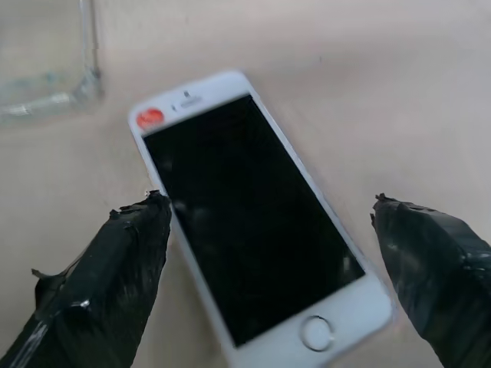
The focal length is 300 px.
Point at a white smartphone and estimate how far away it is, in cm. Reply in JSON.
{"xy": [292, 294], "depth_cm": 9.9}
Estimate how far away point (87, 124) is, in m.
0.14
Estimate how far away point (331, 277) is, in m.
0.10
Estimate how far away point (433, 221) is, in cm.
7.1
